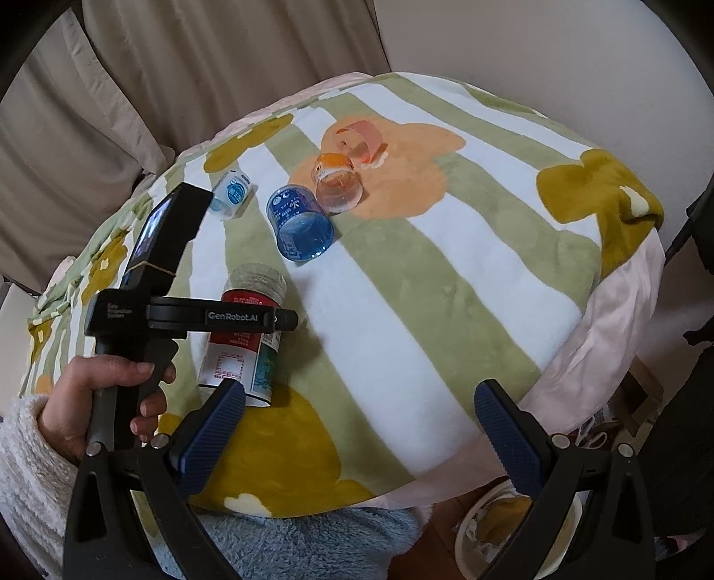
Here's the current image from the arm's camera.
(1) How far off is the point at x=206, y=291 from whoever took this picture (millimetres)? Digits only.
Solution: 335
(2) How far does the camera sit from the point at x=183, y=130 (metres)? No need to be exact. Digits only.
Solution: 0.74
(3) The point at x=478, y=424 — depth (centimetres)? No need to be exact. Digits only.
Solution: 20
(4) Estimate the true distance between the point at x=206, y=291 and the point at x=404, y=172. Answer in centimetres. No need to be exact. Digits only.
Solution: 31
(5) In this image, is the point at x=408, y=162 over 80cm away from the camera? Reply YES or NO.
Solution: NO.
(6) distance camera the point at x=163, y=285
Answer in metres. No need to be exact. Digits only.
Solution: 0.14
